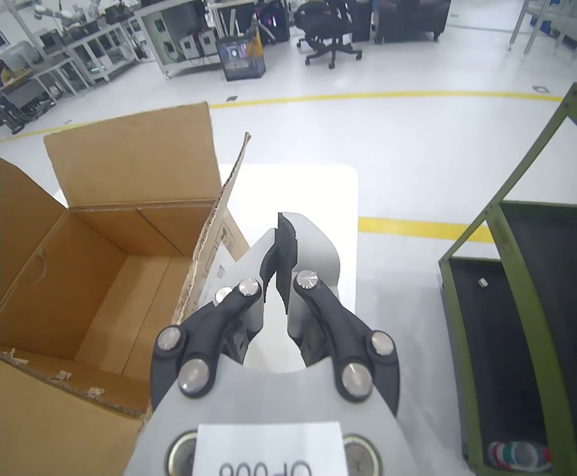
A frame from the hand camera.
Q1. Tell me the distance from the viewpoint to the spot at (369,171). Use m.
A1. Approx. 1.320 m.

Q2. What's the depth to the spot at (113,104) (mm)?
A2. Approx. 2733 mm.

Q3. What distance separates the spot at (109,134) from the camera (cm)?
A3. Approx. 29.2 cm.

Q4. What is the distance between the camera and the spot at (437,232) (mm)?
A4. Approx. 1007 mm.

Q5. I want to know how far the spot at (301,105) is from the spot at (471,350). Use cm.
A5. Approx. 197.7 cm.

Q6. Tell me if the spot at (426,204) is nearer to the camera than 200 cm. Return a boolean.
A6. True

